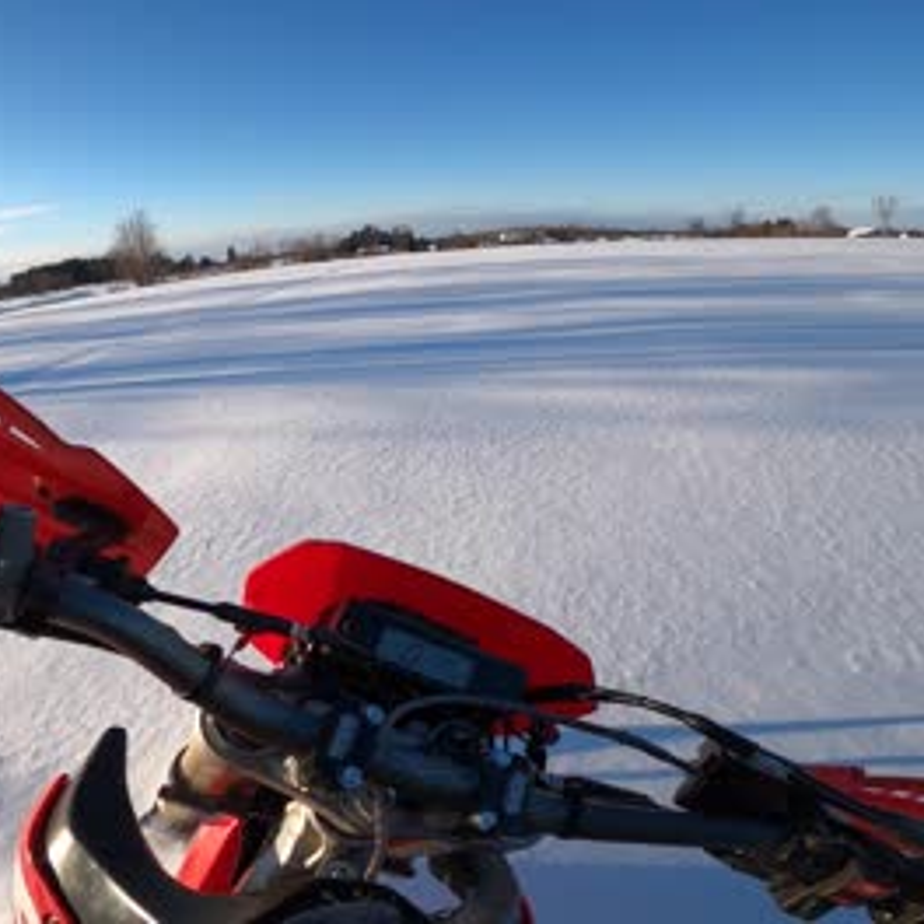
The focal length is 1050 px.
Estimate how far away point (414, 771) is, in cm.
65.2
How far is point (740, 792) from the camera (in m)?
0.81
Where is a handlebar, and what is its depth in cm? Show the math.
Location: (393, 743)
Endpoints: (36, 617), (771, 841)
Size in the image = sqrt((771 - 36)^2 + (841 - 617)^2) = 768 px
Physical size ≈ 46.0 cm
Depth = focal length * physical size / size in the image = 1050 * 46.0 / 768 = 62.9 cm
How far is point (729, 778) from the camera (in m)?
0.81
